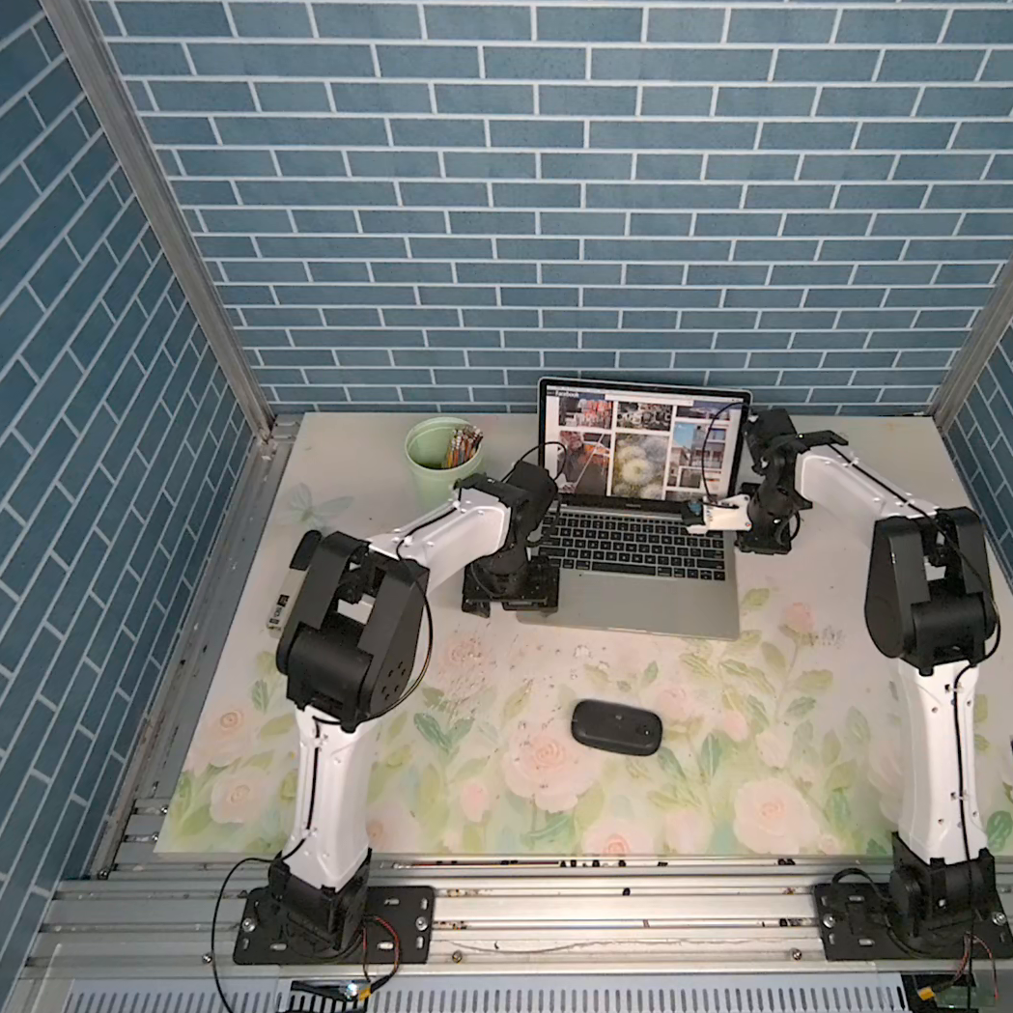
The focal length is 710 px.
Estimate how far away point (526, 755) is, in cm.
86.8
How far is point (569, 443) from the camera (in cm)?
105.4
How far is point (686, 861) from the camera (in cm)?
81.9
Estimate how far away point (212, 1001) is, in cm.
71.1
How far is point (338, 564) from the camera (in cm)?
56.4
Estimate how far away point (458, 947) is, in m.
0.740
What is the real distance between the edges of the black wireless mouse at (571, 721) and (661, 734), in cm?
11.2
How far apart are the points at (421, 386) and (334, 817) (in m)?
0.762
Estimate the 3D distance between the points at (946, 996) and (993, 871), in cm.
17.5
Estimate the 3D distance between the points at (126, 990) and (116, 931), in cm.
30.5
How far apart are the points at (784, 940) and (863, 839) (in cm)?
14.6
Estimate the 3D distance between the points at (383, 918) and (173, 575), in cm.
55.0
